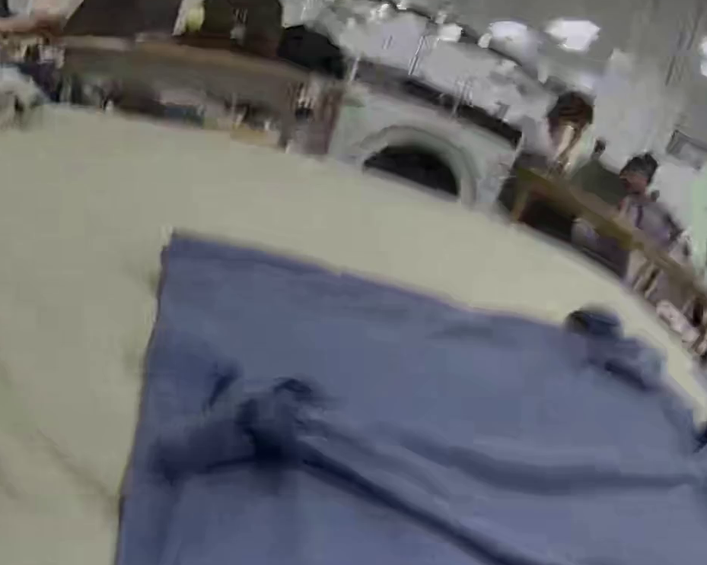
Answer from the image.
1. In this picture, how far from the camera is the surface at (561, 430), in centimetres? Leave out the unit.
27.2
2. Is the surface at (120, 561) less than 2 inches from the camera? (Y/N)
N
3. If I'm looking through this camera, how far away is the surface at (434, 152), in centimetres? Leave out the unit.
137.2
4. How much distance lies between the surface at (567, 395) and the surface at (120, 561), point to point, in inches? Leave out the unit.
12.8
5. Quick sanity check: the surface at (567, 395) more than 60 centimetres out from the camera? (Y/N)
N
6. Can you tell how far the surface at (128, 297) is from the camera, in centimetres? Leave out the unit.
22.4
